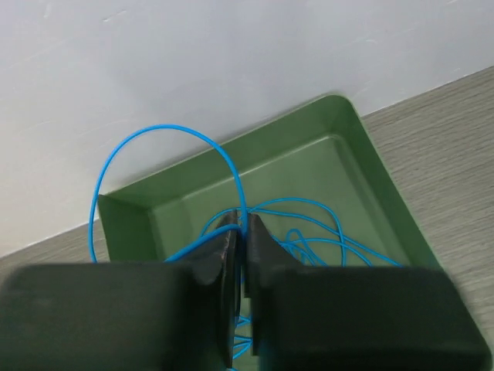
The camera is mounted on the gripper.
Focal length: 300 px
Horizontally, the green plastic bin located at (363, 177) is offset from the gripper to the right.
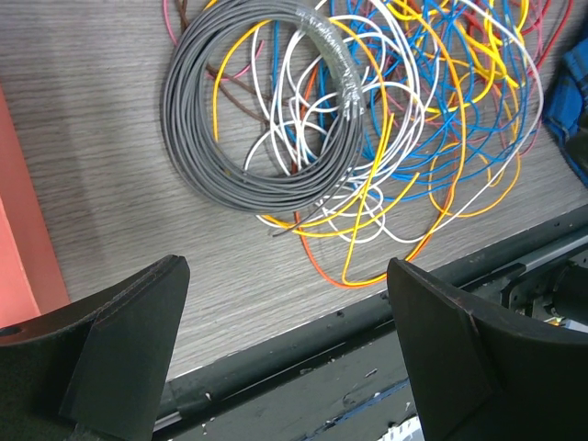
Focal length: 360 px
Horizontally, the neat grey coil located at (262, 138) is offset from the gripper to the left.
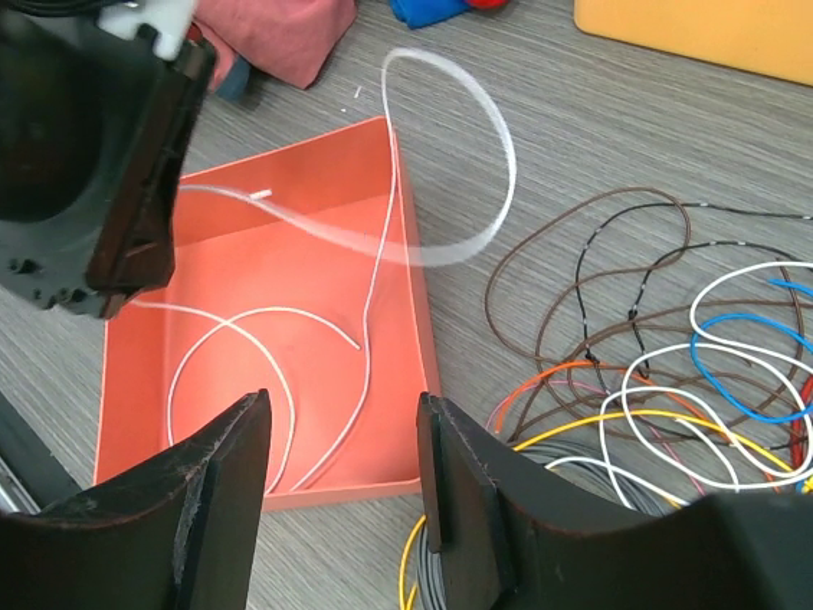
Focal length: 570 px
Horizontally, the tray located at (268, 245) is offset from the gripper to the left.
